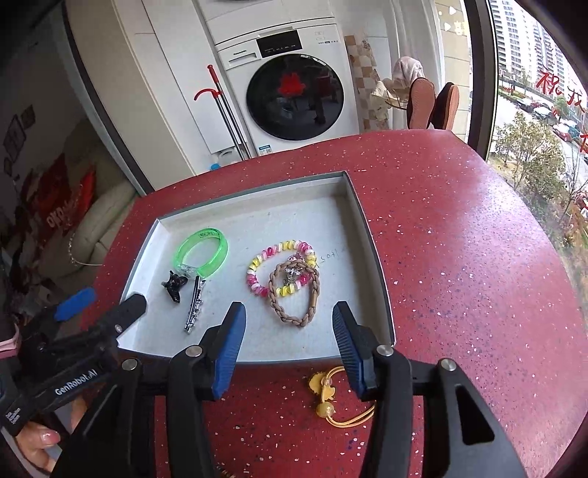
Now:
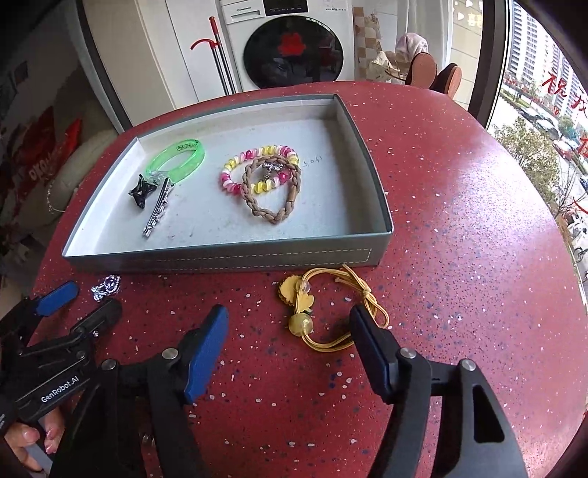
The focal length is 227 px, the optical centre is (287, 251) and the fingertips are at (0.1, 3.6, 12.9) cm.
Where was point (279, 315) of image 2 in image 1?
[309, 401]
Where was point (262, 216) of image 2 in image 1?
[289, 322]
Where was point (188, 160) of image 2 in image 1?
[215, 257]
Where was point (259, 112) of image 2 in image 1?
[273, 195]
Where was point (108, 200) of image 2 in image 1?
[142, 285]
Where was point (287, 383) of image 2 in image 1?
[316, 448]
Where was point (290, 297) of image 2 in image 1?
[317, 390]
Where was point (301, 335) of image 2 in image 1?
[326, 417]
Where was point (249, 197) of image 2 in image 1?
[276, 306]
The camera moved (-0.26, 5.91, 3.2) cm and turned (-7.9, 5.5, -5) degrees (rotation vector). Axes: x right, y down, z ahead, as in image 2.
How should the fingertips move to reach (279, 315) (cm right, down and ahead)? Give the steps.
Match in image 1: (309, 401)
Lens distortion: too large to triangulate
Depth by eye ≈ 13.3 cm
Right of the camera ≈ -0.5 cm
Down from the camera ≈ 3.9 cm
From the fingertips = (right, down, depth) - fingertips = (-0.5, 3.9, 13.3) - (0.1, 3.6, 12.9) = (-0.6, 0.3, 0.4) cm
Is that point where the fingertips would close? yes
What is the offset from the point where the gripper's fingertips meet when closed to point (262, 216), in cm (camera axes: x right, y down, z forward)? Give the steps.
Match in image 1: (289, 322)
Lens distortion: small
Without the rotation = (289, 322) rotated by (7.9, -5.5, 5) degrees = (263, 288)
Shift in y = 288 - 216 = 72 px
Pixels from centre = 288 - 251 = 37 px
Depth = (focal length * move down - pixels from centre * move ahead) / shift = (227 * 5.91 - 37 * 3.2) / 72 = (1341.57 - 118.4) / 72 = 1223.17 / 72 = 17.0 cm
Right of the camera = (x - centre x) * depth / focal length = (262 - 287) * 17.0 / 227 = -1.9 cm
Down from the camera = (y - centre y) * depth / focal length = (216 - 251) * 17.0 / 227 = -2.6 cm
From the fingertips = (right, down, depth) - fingertips = (-1.9, -2.6, 17.0) - (0.1, 3.6, 12.9) = (-2.0, -6.2, 4.1) cm
Is that point where the fingertips would close? no
